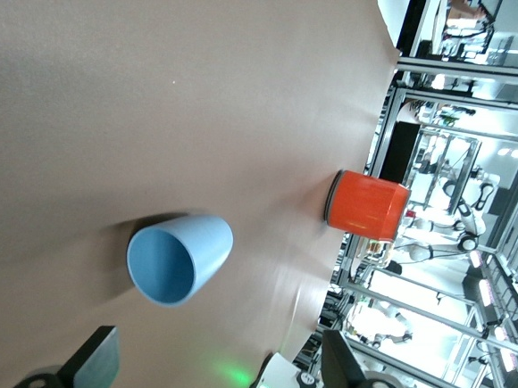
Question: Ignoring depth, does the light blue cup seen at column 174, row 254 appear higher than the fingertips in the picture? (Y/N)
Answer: Y

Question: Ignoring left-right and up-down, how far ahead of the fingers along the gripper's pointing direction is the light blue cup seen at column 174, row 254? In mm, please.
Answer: 212 mm

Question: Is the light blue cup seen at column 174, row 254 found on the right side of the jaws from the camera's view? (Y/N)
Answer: N

